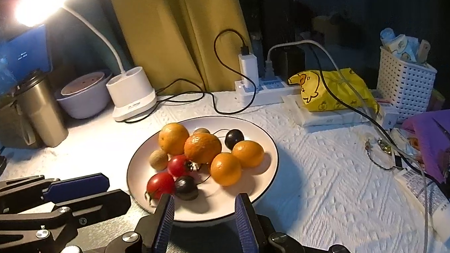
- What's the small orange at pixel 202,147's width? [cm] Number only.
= 4.3
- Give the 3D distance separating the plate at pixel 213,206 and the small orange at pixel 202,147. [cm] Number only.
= 6.6
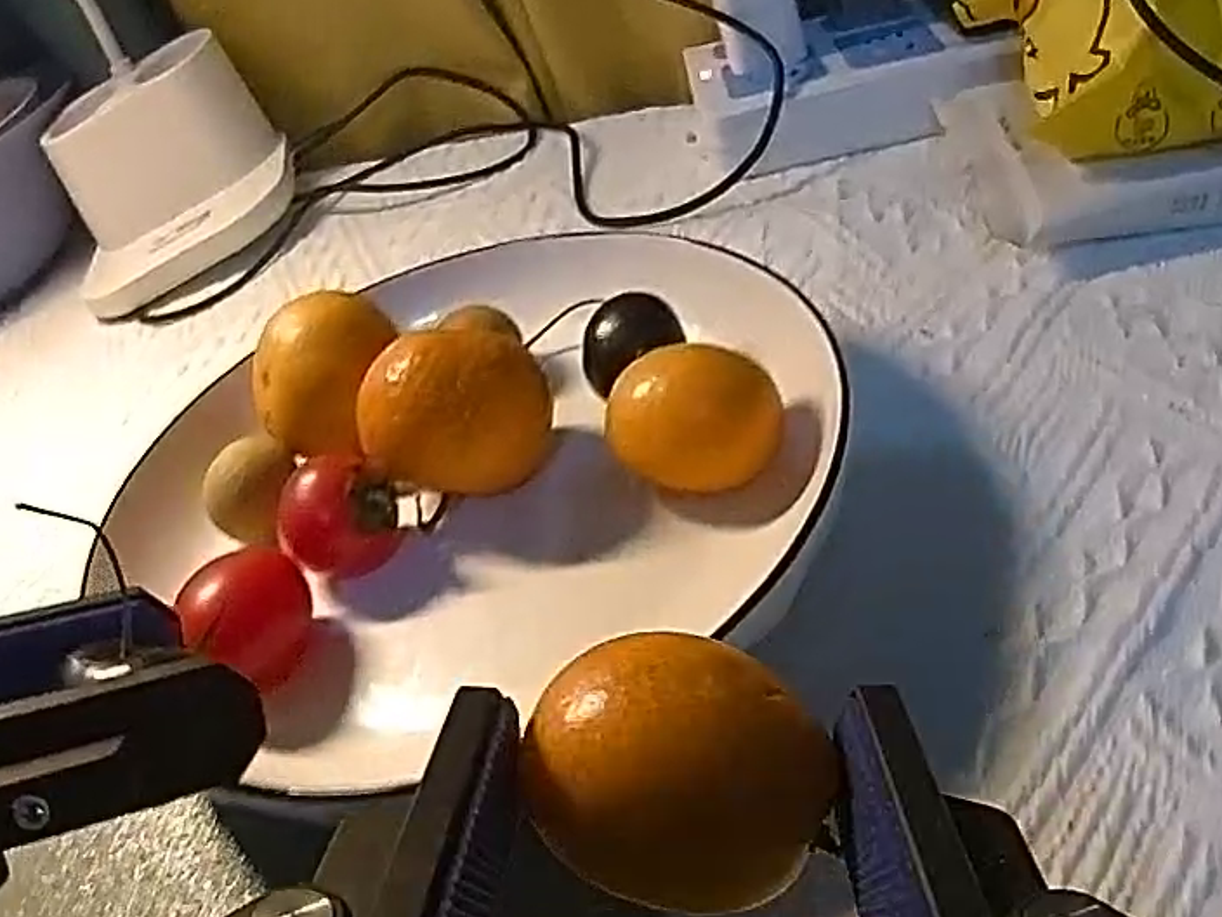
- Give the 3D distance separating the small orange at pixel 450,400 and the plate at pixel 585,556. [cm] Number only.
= 4.4
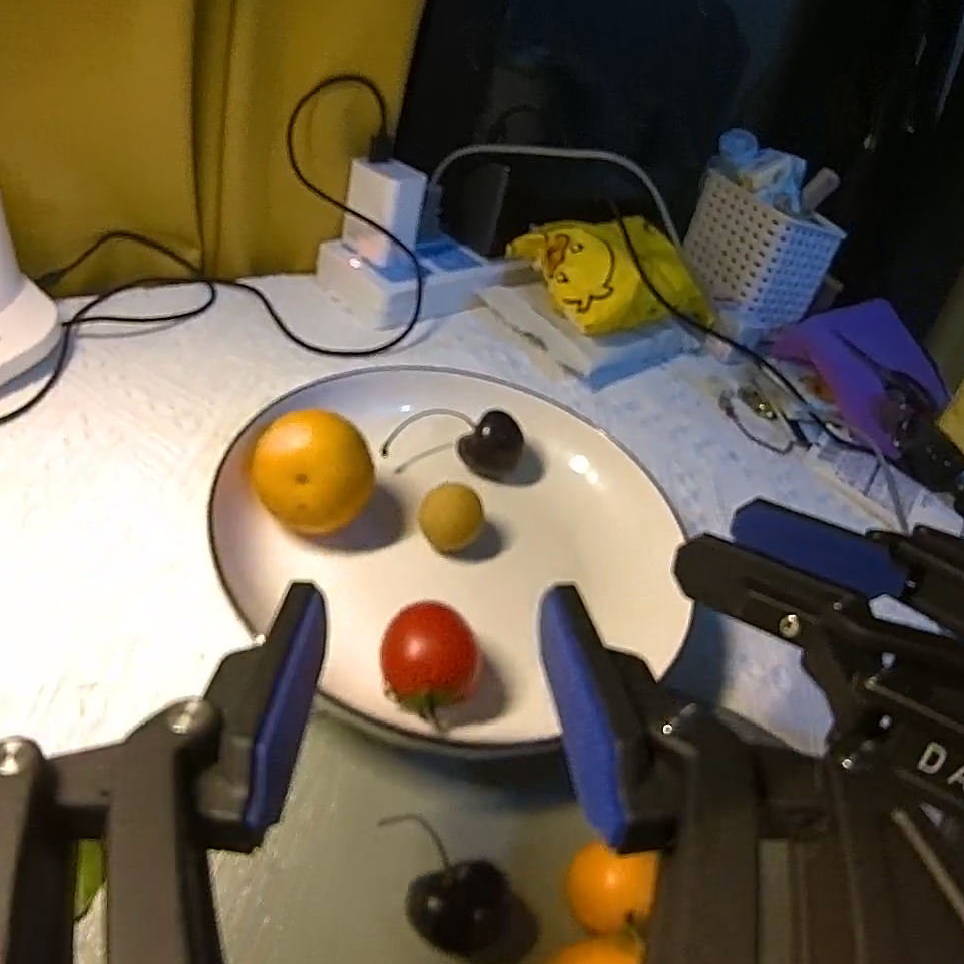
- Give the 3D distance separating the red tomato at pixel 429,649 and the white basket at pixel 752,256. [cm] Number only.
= 40.0
